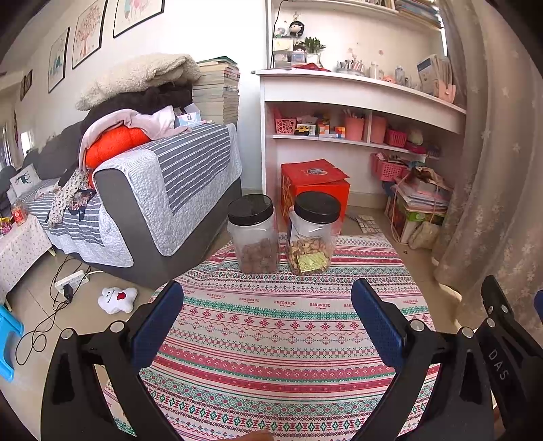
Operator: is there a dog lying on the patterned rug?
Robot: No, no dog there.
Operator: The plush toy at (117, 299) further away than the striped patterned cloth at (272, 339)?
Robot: Yes
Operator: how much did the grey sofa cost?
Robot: Can't tell from a photo.
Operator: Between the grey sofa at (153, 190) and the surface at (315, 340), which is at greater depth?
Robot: The grey sofa at (153, 190)
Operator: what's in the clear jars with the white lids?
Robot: The jars' lids are black, not white, and they hold brownish lumpy items.
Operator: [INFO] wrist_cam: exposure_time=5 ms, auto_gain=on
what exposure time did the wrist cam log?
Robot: 5 ms
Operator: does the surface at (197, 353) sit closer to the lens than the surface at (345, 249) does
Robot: Yes
